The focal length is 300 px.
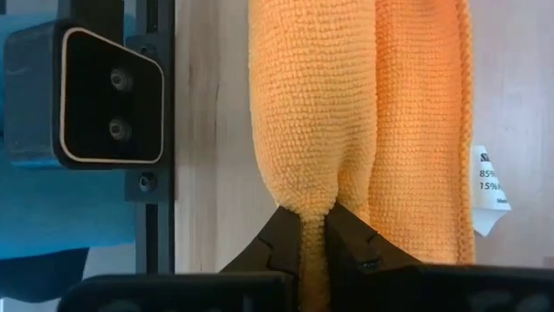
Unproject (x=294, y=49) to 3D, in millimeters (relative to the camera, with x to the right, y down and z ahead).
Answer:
(5, -30, 84)

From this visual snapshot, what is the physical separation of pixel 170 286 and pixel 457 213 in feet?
0.285

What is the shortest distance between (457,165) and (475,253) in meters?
0.027

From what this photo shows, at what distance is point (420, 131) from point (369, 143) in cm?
1.6

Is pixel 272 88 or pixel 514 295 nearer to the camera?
pixel 514 295

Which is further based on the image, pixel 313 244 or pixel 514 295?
pixel 313 244

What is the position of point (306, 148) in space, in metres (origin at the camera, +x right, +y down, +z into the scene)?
(0.008, -0.002, 0.086)

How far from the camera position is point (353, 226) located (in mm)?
80

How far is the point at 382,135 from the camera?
0.298 feet

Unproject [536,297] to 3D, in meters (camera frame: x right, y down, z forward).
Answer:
(0.031, 0.017, 0.035)

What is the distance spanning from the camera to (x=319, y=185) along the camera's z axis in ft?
0.289

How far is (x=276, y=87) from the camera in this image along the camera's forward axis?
86 millimetres

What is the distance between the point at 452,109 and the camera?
89 millimetres

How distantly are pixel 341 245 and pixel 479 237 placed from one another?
0.153 feet

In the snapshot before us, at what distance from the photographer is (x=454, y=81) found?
89mm

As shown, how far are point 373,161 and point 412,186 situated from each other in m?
0.014

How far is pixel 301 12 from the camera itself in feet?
0.272

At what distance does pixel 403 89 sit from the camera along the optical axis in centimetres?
9.0

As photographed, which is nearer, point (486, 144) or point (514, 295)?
point (514, 295)

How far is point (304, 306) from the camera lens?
8.3cm
